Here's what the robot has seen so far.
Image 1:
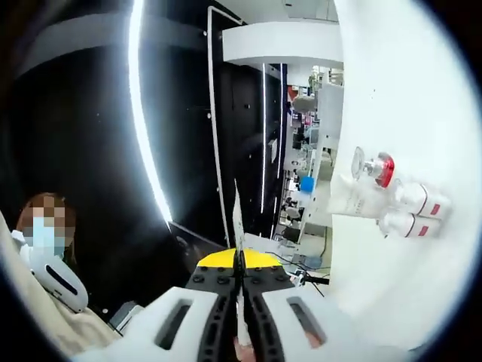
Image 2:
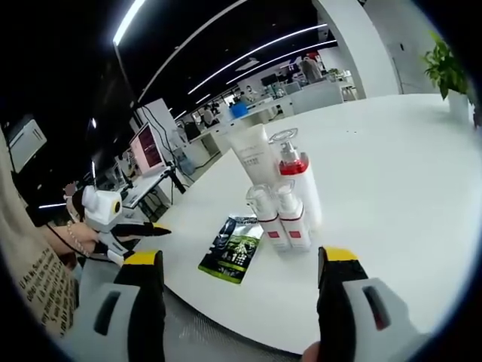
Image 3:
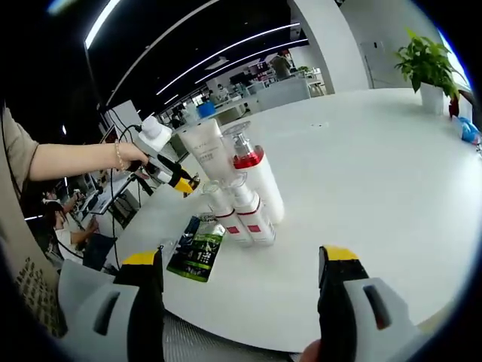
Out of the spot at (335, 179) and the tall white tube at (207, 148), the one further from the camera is the spot at (335, 179).
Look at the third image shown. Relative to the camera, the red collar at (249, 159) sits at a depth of 0.2m.
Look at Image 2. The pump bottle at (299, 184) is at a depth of 0.2m.
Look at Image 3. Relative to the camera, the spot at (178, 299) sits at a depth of 0.2m.
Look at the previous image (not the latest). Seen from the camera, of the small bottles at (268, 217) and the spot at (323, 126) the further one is the spot at (323, 126).
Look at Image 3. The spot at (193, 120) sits 2.8m from the camera.
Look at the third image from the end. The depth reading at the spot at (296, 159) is 5.2m.
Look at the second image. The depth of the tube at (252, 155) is 0.2m.
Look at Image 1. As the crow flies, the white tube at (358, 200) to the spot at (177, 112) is 2.4m.
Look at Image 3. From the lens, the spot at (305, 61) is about 3.6m away.
